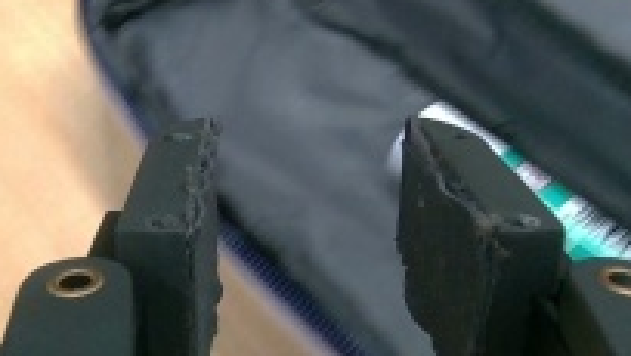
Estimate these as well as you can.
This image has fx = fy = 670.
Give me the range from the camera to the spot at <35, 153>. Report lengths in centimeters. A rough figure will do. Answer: The camera is 23 cm from the spot at <35, 153>.
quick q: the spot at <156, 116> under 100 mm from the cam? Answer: nope
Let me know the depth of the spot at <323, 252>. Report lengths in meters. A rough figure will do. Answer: About 0.19 m.
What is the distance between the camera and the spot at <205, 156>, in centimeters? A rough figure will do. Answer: Somewhere near 9 cm.
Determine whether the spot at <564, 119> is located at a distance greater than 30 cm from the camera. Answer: nope
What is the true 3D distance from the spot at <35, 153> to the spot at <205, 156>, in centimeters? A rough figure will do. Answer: roughly 16 cm
